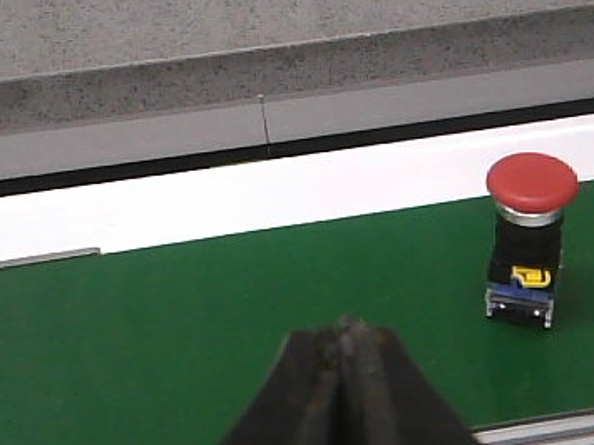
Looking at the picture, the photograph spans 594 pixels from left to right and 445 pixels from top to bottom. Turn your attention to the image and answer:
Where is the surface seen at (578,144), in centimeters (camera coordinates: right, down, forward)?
(20.8, -5.8, 59.9)

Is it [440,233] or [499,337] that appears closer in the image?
[499,337]

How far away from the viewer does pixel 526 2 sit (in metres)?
0.577

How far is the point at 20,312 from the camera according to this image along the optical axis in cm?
42.6

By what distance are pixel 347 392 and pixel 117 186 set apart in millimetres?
534

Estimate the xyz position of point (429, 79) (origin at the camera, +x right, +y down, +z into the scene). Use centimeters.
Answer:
(9.7, -10.5, 59.7)

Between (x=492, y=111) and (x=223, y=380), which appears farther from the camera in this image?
(x=492, y=111)

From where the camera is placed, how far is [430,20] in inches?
22.41

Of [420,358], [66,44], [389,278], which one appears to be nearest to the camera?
[420,358]

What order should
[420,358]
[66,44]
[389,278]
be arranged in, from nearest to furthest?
[420,358], [389,278], [66,44]

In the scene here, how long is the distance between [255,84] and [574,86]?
24.4 centimetres

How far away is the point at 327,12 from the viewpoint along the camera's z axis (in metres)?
0.596

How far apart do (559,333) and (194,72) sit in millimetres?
317

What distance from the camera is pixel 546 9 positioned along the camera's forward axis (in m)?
0.567

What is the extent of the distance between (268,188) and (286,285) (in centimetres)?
18.8

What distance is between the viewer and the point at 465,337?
379 mm

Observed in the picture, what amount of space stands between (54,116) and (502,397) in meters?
0.382

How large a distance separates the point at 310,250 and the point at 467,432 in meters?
0.353

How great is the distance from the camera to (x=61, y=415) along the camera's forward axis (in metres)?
0.372

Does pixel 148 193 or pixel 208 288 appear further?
pixel 148 193

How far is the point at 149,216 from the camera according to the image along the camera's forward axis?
1.928ft

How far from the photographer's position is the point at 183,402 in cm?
37.0

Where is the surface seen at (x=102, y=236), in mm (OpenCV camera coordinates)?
(-134, 10, 576)
